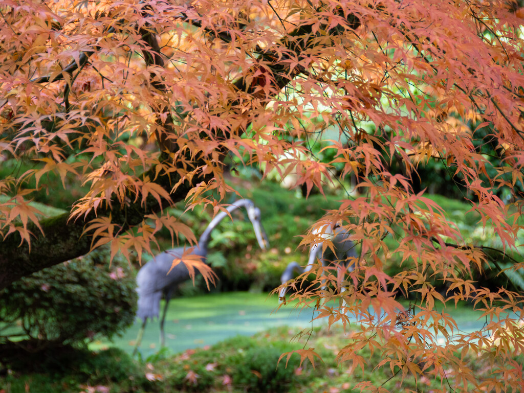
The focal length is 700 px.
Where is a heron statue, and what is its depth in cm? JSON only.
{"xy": [175, 276], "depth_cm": 493.5}
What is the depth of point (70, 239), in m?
3.153
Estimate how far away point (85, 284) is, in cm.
413.6
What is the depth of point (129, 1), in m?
2.805
